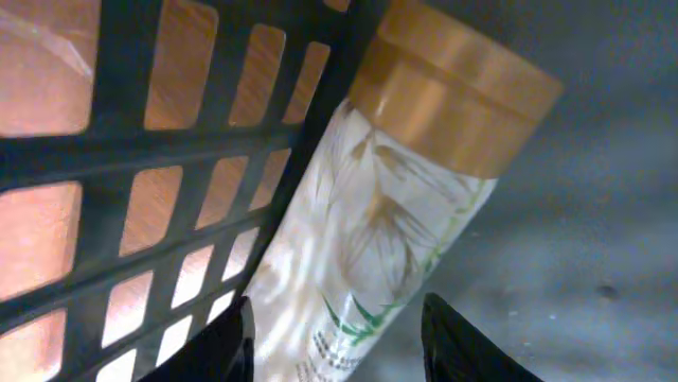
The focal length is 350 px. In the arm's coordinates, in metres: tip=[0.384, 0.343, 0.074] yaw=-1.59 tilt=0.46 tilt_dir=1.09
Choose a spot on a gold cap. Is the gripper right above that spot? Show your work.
Gold cap: pixel (446, 91)
Spot straight below the gripper: (344, 303)
Error right in the picture: about 0.024 m
Error up in the picture: about 0.059 m
Picture right, in the arm's axes = (cos(yaw), sin(yaw)) = (cos(-1.59), sin(-1.59)) = (-0.019, -1.000)
Picture up, in the arm's axes = (-sin(yaw), cos(yaw)) = (1.000, -0.019)
Move = error right * picture right + error up * picture up = 0.024 * (-0.019, -1.000) + 0.059 * (1.000, -0.019) = (0.059, -0.025) m
Target = tip + move = (0.384, 0.343) + (0.059, -0.025) = (0.443, 0.318) m
Distance to move = sqrt(0.059^2 + (-0.025)^2) = 0.064 m
Lined up (within 0.02 m)? 0.064 >= 0.02, so no
